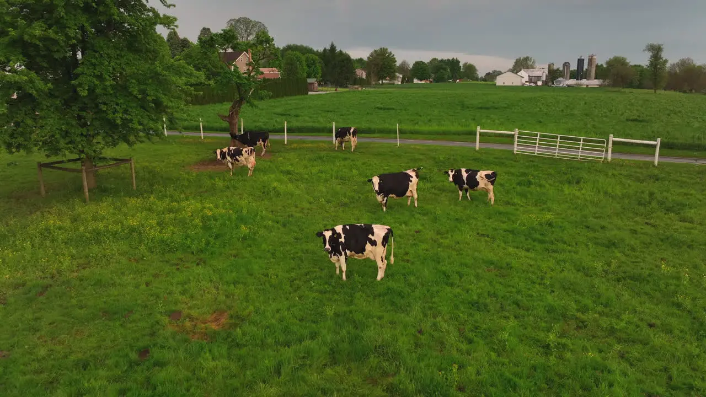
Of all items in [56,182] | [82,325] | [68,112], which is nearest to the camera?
[82,325]

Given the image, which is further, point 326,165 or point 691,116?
point 691,116

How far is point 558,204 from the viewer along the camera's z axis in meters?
16.5

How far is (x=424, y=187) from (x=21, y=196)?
58.8 ft

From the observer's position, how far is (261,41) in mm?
26141

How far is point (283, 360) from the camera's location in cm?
725

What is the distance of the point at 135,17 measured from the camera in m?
16.1

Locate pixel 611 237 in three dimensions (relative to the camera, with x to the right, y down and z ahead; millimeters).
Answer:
(8608, 1293, 13102)

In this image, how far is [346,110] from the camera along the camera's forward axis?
170 feet

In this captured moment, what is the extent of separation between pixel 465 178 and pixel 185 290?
11.5 meters

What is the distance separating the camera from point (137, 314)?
8.76m

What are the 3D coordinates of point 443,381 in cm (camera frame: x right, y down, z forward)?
(153, 310, 667)

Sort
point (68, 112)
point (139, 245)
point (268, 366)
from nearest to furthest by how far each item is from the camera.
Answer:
point (268, 366) < point (139, 245) < point (68, 112)

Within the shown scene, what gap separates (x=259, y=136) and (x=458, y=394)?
2349 cm

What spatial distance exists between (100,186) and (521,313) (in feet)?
59.6

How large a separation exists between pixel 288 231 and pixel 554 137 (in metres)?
25.3

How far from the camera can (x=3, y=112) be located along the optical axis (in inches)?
522

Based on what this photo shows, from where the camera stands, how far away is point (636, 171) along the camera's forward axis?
66.7ft

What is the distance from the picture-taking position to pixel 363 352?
7.51m

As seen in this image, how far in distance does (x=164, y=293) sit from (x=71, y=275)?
2.94 metres

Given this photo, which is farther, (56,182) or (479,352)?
(56,182)

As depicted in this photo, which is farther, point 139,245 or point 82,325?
point 139,245

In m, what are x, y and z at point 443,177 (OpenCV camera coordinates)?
(4.68, -1.07, 20.33)
